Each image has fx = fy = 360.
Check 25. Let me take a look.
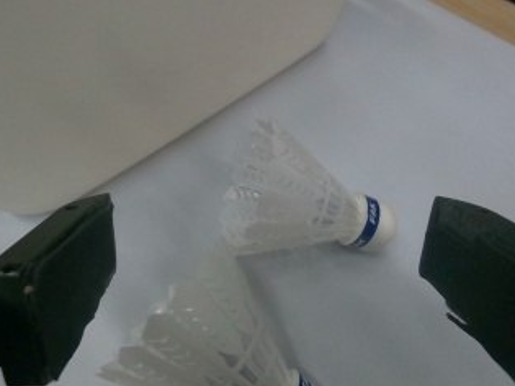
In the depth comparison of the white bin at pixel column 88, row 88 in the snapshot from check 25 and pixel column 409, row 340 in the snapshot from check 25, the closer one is the white bin at pixel column 88, row 88 in the snapshot from check 25.
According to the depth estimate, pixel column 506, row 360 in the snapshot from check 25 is 2.7 in from the camera.
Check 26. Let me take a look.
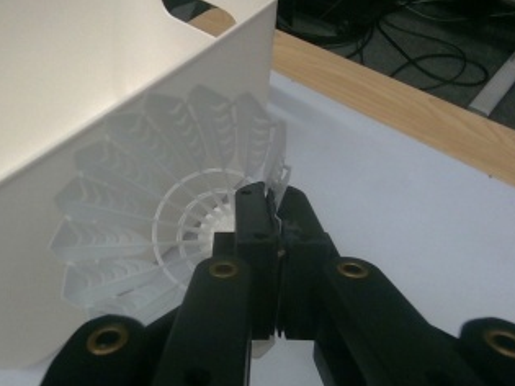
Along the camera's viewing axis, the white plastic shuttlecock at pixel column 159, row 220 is 6.3 in out.
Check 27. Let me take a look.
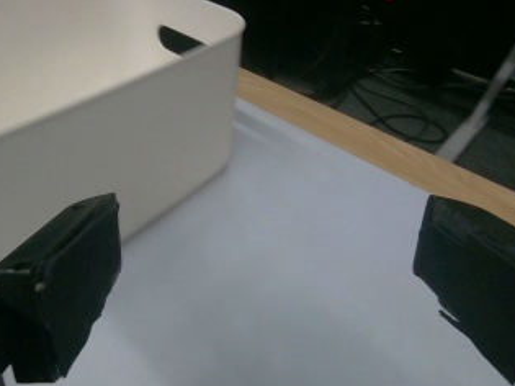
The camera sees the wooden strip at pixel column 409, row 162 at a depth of 17.4 in.
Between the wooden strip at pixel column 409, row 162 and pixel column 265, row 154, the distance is 7.1 in.
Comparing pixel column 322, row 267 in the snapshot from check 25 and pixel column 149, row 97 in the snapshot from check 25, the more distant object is pixel column 322, row 267 in the snapshot from check 25.
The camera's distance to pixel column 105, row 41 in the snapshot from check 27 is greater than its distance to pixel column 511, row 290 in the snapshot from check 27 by 11.7 in.
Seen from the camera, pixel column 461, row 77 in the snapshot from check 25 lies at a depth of 10.1 in.
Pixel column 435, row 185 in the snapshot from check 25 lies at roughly 8.2 in from the camera.
